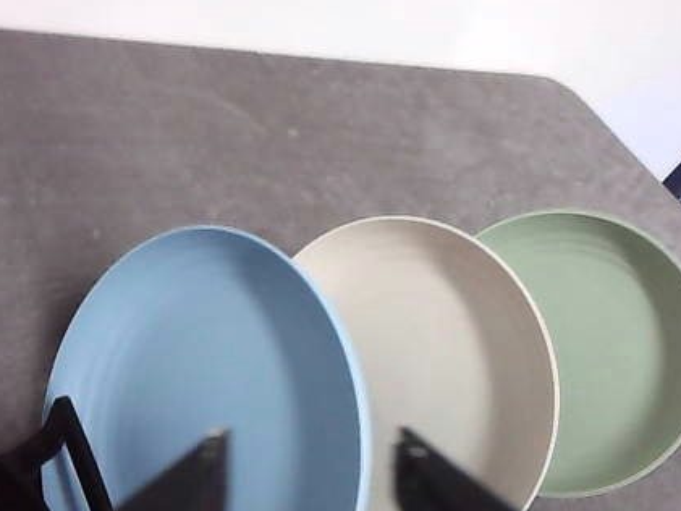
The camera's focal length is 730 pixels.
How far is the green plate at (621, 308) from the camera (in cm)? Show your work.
True span ≈ 17.7 cm
Edges: (576, 213), (642, 475)
Span in pixels = √((642 − 576)² + (475 − 213)²) = 270 px
Distance from the camera = focal length × true span ÷ span in pixels = 730 × 17.7 ÷ 270 = 47.9 cm
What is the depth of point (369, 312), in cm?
43.4
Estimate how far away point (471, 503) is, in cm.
10.0
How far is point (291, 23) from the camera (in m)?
0.786
